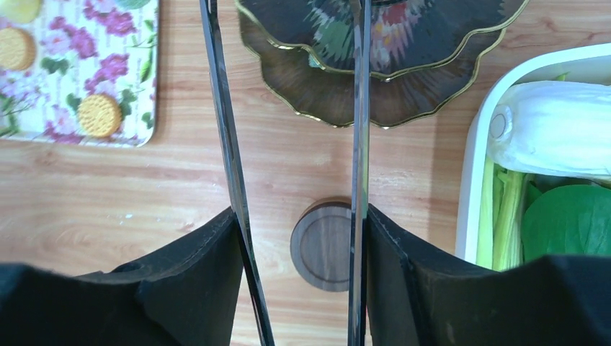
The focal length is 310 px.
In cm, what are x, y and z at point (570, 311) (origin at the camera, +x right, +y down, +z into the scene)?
(2.9, 1.5, 3.3)

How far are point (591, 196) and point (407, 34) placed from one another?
19.2 centimetres

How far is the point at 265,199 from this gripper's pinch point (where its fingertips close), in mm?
202

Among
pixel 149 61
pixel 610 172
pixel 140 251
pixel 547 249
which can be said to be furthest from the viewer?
pixel 140 251

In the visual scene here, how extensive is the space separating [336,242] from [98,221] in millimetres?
290

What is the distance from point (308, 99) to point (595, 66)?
0.232 m

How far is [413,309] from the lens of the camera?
69mm

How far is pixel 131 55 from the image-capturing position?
0.347 meters

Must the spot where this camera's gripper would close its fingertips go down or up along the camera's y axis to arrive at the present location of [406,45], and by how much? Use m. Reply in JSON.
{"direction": "up", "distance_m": 0.093}

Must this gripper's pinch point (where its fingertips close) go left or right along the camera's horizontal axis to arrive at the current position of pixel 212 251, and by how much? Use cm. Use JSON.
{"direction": "left", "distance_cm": 2.1}

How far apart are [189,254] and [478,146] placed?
0.766ft

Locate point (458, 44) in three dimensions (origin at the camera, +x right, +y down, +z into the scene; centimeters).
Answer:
(8.9, -7.2, 17.5)

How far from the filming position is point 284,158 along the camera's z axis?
0.341 meters

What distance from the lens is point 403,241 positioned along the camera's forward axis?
93 mm

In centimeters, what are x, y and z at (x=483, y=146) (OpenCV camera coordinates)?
(14.1, -1.9, 23.9)

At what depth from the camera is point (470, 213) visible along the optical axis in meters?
0.245

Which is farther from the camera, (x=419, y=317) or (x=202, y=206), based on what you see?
(x=202, y=206)

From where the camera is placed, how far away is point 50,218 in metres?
0.382

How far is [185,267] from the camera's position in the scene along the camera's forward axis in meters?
0.074

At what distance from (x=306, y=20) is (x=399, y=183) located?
0.201 metres

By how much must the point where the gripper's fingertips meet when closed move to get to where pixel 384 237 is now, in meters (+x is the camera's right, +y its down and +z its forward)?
(0.032, 0.003, -0.052)

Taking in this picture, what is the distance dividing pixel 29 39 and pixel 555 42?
567 mm

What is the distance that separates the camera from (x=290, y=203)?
13.56 inches

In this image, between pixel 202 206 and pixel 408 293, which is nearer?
pixel 408 293

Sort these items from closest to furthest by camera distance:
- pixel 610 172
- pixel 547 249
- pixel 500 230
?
pixel 610 172 < pixel 547 249 < pixel 500 230

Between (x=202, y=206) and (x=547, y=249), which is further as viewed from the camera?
(x=202, y=206)

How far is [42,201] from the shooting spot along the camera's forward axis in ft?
1.251
